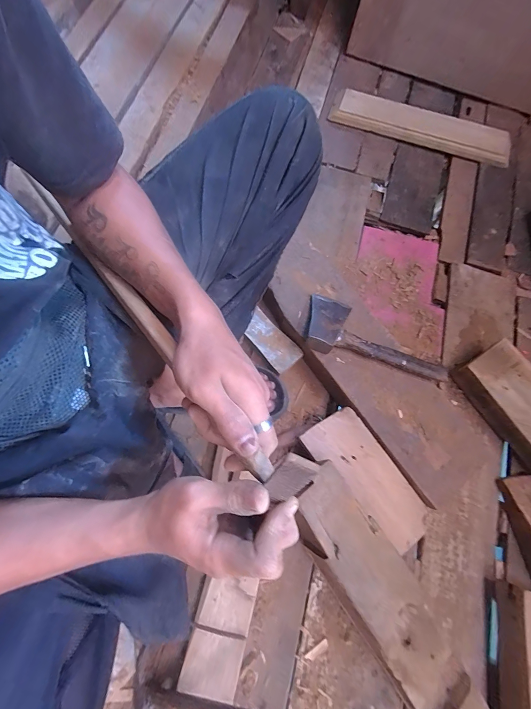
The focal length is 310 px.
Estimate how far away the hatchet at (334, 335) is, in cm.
56.7
